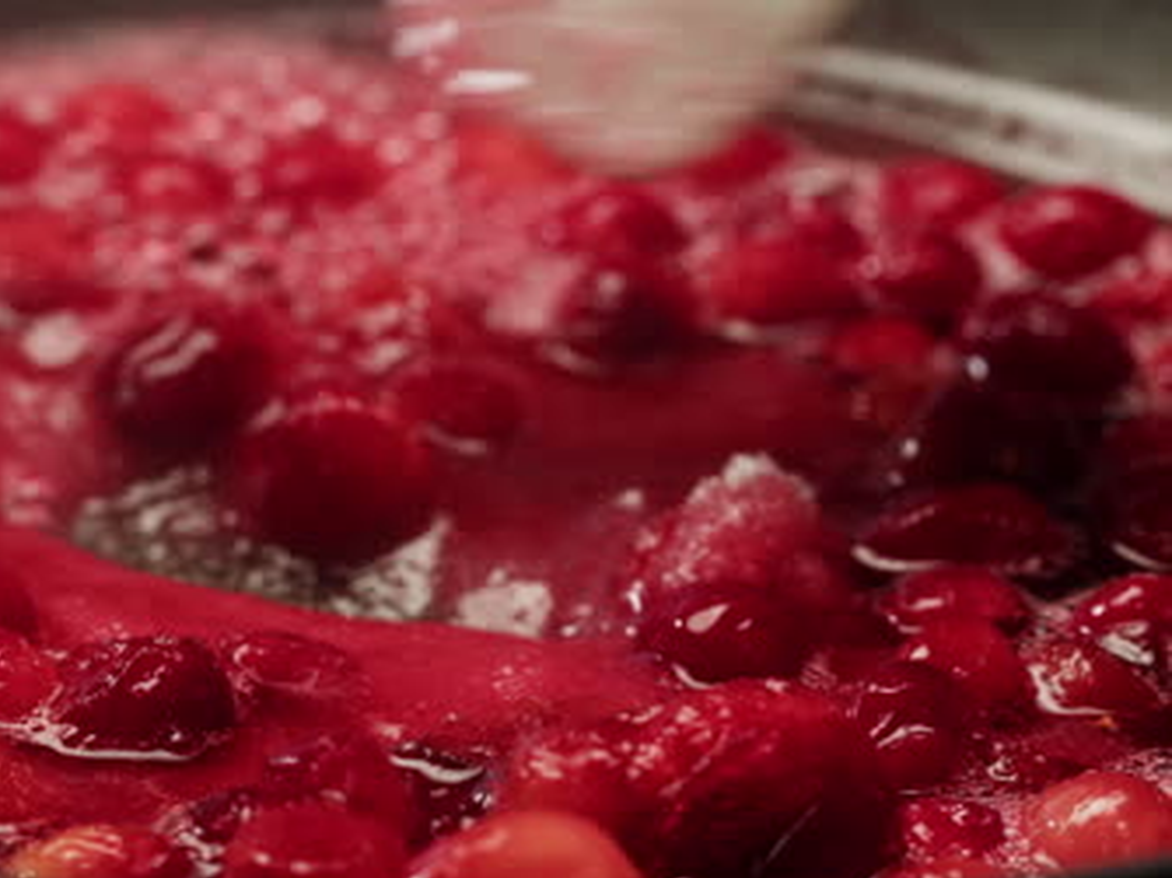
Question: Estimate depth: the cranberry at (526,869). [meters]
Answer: Roughly 0.238 metres.

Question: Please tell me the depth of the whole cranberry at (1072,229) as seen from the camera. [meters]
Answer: Roughly 0.356 metres.

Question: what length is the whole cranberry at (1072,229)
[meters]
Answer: Roughly 0.017 metres.

